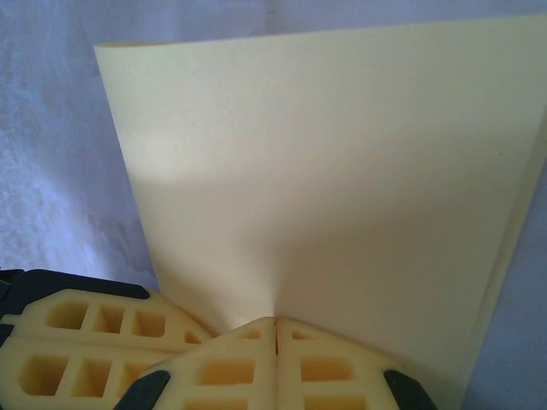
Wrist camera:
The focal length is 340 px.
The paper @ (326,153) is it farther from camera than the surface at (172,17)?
No.
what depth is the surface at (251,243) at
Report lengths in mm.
93mm.
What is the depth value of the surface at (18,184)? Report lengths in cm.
27.8cm.
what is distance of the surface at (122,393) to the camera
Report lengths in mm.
87mm.
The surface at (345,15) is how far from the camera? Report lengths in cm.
6.5cm.
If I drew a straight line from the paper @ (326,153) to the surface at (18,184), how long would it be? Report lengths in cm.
30.6cm.
